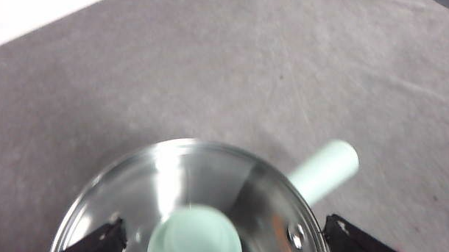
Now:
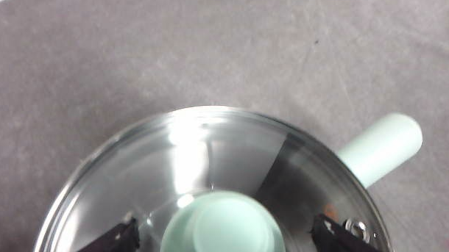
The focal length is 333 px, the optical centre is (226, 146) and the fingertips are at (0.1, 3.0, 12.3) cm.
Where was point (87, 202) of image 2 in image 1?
[88, 220]
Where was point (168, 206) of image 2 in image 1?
[153, 221]
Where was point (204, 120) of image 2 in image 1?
[182, 152]
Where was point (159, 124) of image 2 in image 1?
[145, 155]
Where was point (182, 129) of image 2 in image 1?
[164, 159]
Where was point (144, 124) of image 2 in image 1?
[131, 155]
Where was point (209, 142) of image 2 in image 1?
[187, 170]
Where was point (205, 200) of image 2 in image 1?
[181, 213]
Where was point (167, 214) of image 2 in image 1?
[153, 228]
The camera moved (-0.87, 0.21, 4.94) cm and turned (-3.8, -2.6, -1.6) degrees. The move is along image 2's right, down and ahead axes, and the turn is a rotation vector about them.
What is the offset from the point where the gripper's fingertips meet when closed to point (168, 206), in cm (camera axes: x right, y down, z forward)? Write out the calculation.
In image 1: (153, 221)
Lens distortion: small
Corrected for the turn = (153, 221) rotated by (3.8, 2.6, 1.6) degrees = (168, 196)
Parallax in y = 196 - 206 = -10 px
Pixels from centre = 196 - 146 = 50 px
Depth = (focal length * move down - pixels from centre * move ahead) / parallax = (333 * 0.21 - 50 * 4.94) / (-10) = (69.93 - 247) / (-10) = -177.07 / (-10) = 17.7 cm
Right of the camera = (x - centre x) * depth / focal length = (168 - 226) * 17.7 / 333 = -3.1 cm
Down from the camera = (y - centre y) * depth / focal length = (206 - 146) * 17.7 / 333 = 3.2 cm
From the fingertips = (right, down, depth) - fingertips = (-3.1, 3.2, 17.7) - (0.1, 3.0, 12.3) = (-3.2, 0.2, 5.4) cm
Between the fingers? no
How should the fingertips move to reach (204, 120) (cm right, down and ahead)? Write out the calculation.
In image 1: (182, 152)
Lens distortion: small
Corrected for the turn = (182, 152) rotated by (3.8, 2.6, 1.6) degrees = (197, 129)
Parallax in y = 129 - 120 = 9 px, too small to triangulate
Depth ≈ 17.8 cm
Right of the camera = (x - centre x) * depth / focal length = (204 - 226) * 17.8 / 333 = -1.2 cm
Down from the camera = (y - centre y) * depth / focal length = (120 - 146) * 17.8 / 333 = -1.4 cm
From the fingertips = (right, down, depth) - fingertips = (-1.2, -1.4, 17.8) - (0.1, 3.0, 12.3) = (-1.3, -4.4, 5.5) cm
Between the fingers? no
